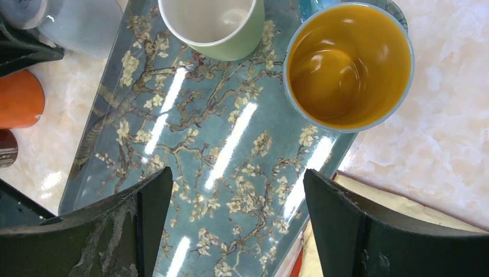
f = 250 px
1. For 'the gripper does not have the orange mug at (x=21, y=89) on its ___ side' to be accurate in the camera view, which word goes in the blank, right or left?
right
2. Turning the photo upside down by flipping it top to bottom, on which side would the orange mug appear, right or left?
left
